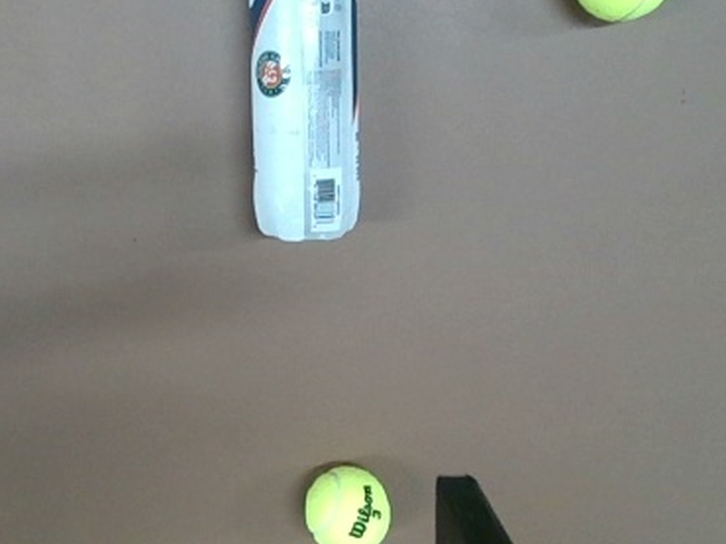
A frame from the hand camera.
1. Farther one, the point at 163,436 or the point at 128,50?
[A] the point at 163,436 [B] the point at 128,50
A
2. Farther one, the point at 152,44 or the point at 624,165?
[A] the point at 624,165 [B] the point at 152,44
A
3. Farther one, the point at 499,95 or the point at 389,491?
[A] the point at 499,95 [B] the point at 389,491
B
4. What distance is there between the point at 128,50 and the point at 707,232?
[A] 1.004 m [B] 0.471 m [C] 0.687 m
B
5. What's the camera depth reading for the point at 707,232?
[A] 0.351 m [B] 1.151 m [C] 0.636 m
C
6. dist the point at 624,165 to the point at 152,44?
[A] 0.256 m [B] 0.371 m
B
